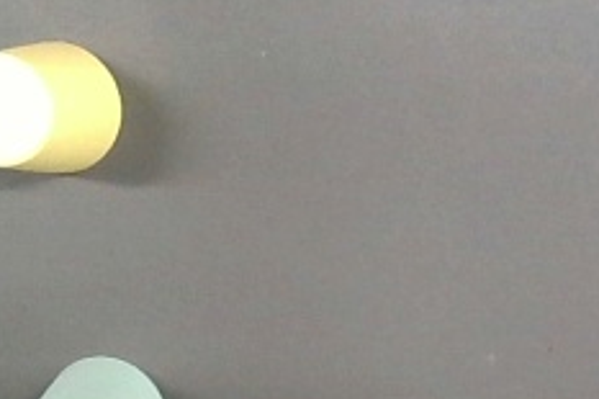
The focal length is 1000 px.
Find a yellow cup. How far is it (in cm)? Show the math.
Location: (39, 104)
Opposite edges: (33, 45), (33, 171)
Size in the image = 171 − 45 = 126 px
Actual size ≈ 6.7 cm
Distance from the camera = focal length × actual size ÷ size in the image = 1000 × 6.7 ÷ 126 = 53.2 cm
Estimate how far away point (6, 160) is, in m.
0.505
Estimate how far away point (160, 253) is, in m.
0.598
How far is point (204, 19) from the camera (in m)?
0.572
